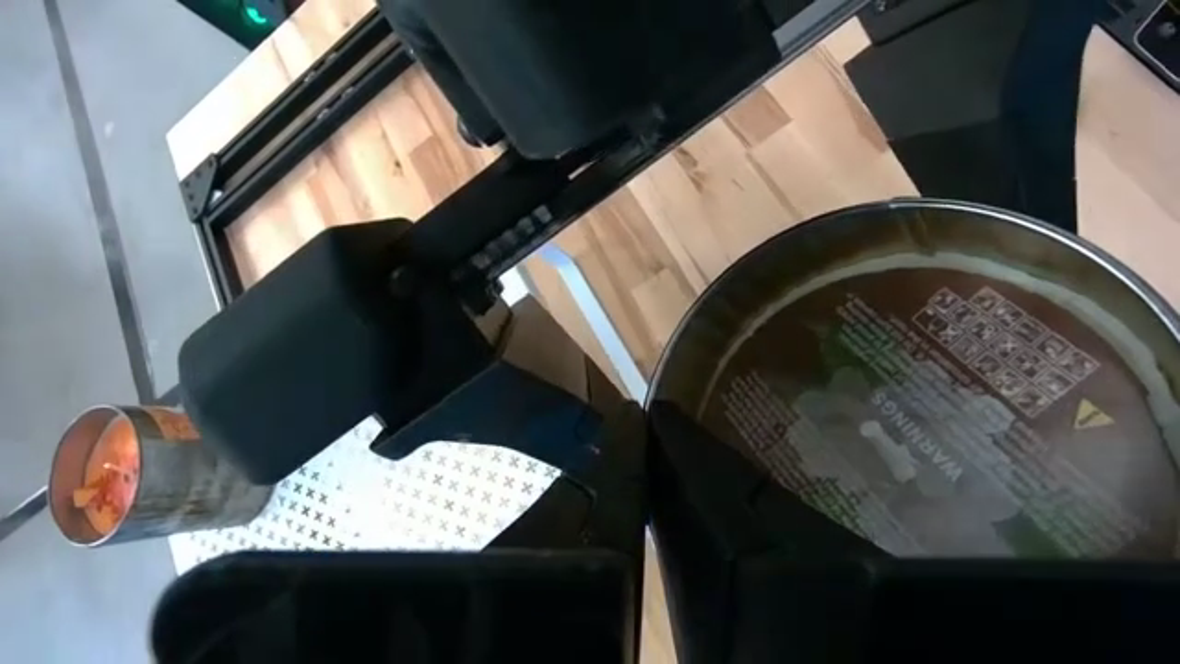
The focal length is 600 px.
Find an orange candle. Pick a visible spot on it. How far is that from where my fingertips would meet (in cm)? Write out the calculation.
Where the fingertips would meet: at (649, 441), depth: about 11.0 cm
Orange candle: at (104, 497), depth: about 31.6 cm
Forward = object depth - fingertip depth = 31.6 - 11.0 = 20.6 cm
Right of the fingertips: about -27.3 cm
Down from the fingertips: about 6.7 cm
Total distance = sqrt(forward^2 + right^2 + down^2) = sqrt(20.6^2 + (-27.3)^2 + 6.7^2) = 34.9 cm
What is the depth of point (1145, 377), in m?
0.09
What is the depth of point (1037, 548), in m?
0.09
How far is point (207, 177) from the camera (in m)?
0.59
